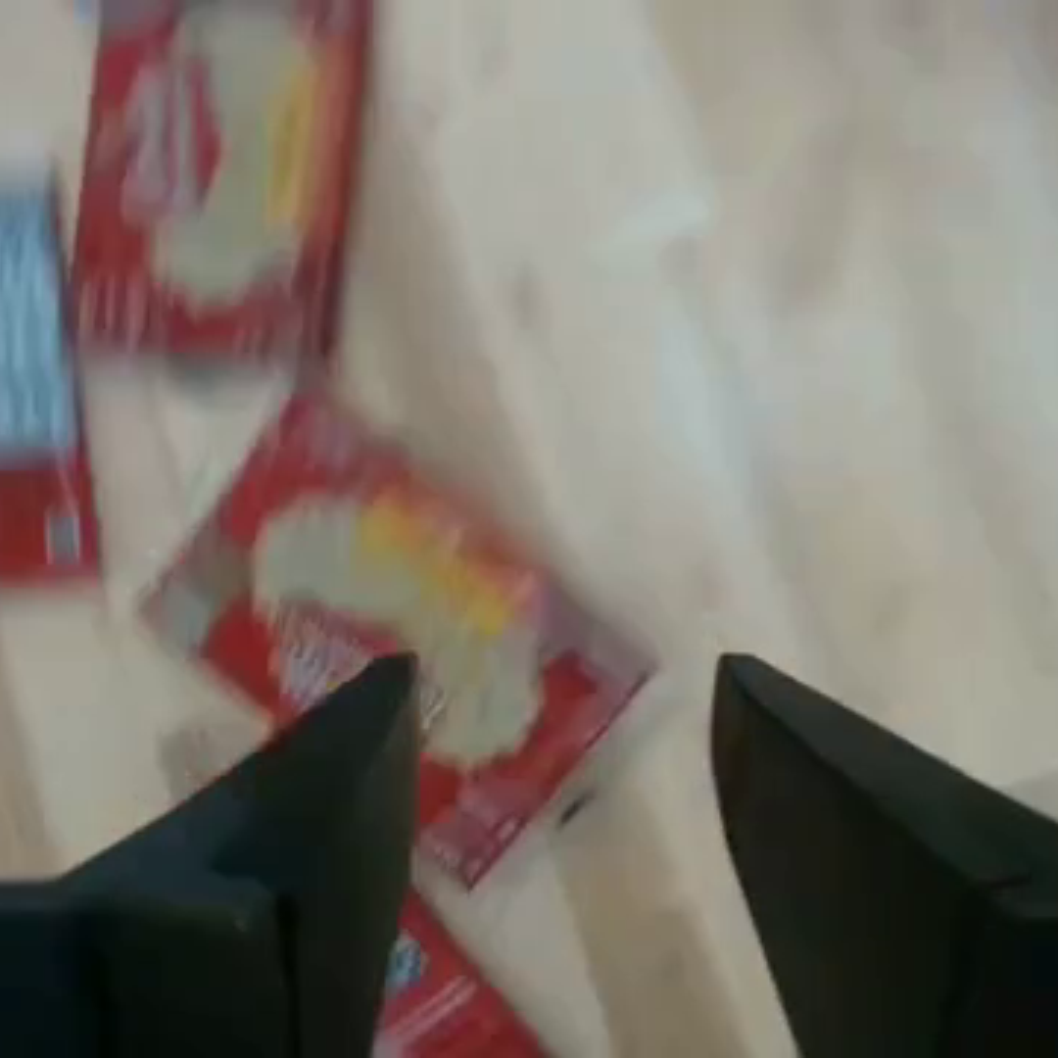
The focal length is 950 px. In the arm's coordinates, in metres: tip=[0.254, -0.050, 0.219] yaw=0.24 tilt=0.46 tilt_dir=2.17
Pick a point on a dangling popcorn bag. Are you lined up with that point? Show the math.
Dangling popcorn bag: at (227, 74)
Where the gripper would land: (612, 630)
Gap right in the image ≈ -0.146 m
Gap up in the image ≈ 0.212 m
Image right, in the arm's axes = (cos(yaw), sin(yaw)) = (cos(0.24), sin(0.24)) = (0.971, 0.238)
Image up, in the arm's axes = (-sin(yaw), cos(yaw)) = (-0.238, 0.971)
Move = gap right × image right + gap up × image up = -0.146 × (0.971, 0.238) + 0.212 × (-0.238, 0.971) = (-0.192, 0.171) m
Goal = tip + move = (0.254, -0.050) + (-0.192, 0.171) = (0.062, 0.121) m
Distance to move = √((-0.192)² + 0.171²) = 0.257 m
Lined up (within 0.02 m)? 0.257 ≥ 0.02, so no
